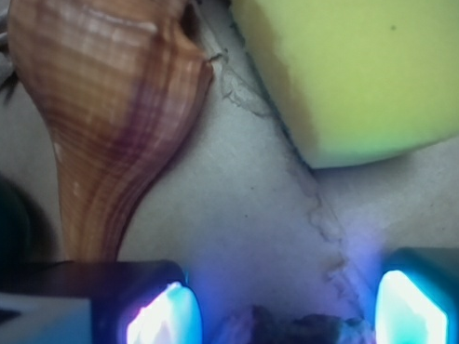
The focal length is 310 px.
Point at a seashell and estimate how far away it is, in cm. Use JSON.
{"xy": [103, 83], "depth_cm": 4.3}
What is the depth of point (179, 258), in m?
0.065
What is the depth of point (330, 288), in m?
0.064
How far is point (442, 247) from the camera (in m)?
0.064
